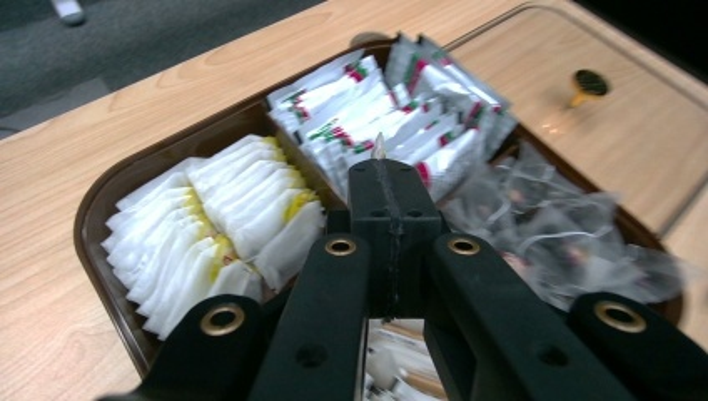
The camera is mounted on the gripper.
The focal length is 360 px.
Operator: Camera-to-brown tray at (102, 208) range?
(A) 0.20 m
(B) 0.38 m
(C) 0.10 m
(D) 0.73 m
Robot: A
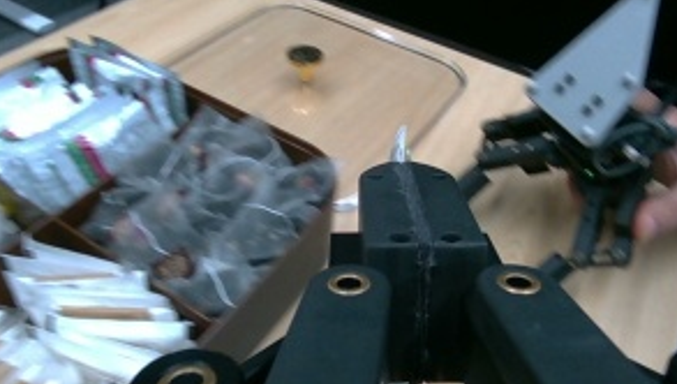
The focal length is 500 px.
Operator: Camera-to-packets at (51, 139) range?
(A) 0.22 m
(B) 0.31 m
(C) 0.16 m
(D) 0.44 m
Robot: B
